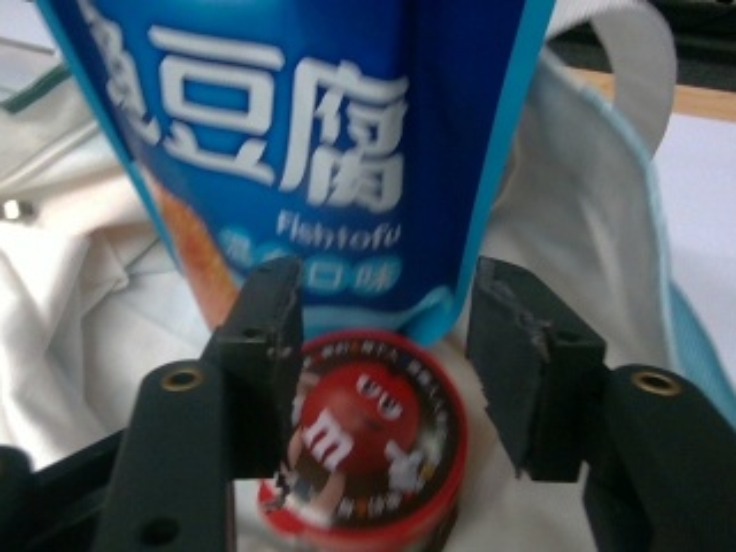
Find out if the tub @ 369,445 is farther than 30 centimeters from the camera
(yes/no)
no
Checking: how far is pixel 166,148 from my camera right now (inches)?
5.8 inches
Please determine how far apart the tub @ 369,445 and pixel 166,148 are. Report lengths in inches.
4.1 inches
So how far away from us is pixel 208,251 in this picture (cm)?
17.0 centimeters
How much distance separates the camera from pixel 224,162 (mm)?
142 millimeters
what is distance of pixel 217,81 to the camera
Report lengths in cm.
12.7 centimeters
